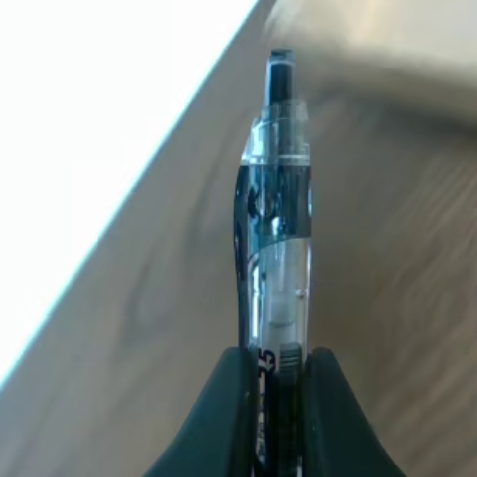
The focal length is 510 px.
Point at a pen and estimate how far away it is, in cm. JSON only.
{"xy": [273, 199], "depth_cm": 8.8}
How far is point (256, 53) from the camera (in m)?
0.401
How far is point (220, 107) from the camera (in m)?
0.404
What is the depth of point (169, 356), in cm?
34.6
